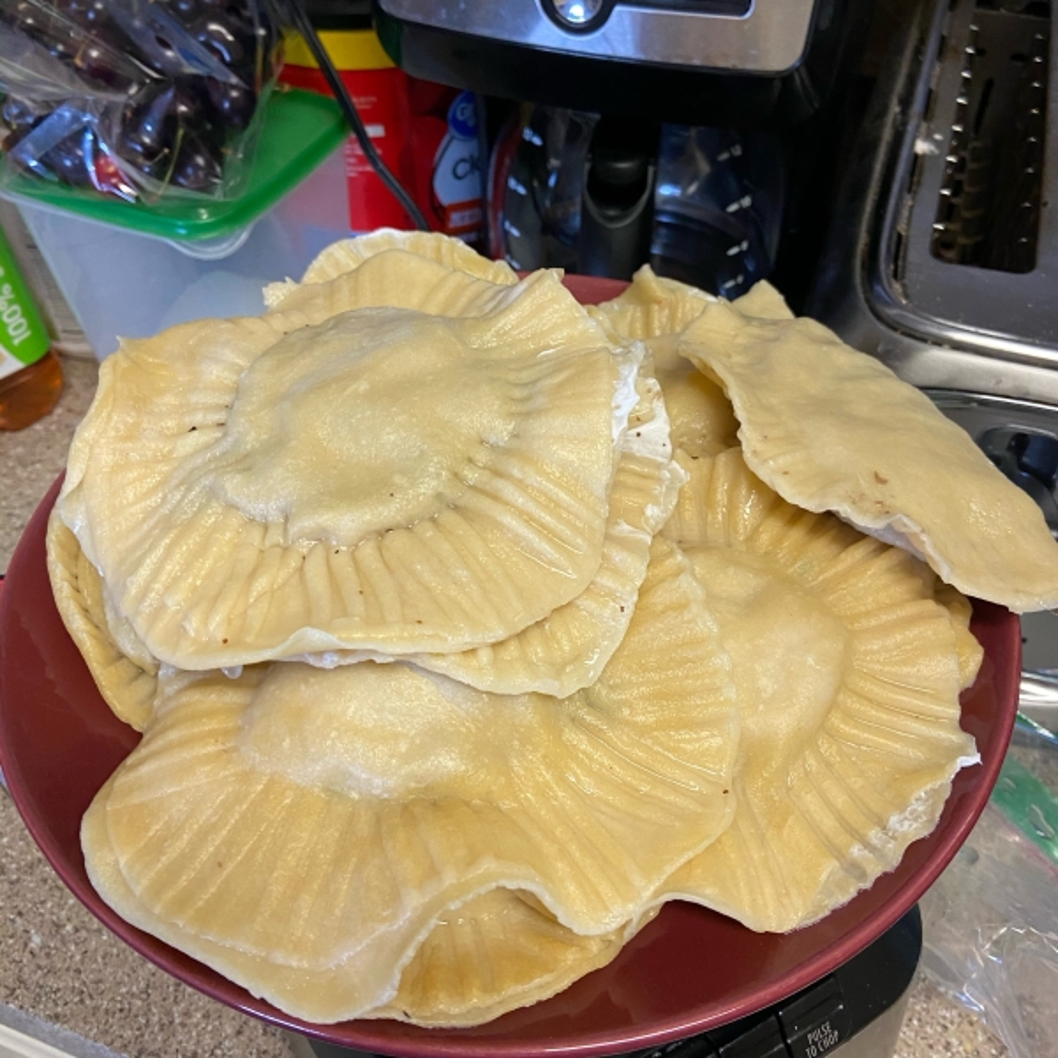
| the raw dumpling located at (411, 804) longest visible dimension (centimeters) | 16.1 |
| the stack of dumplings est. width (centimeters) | 24.7 |
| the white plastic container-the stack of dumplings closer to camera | stack of dumplings |
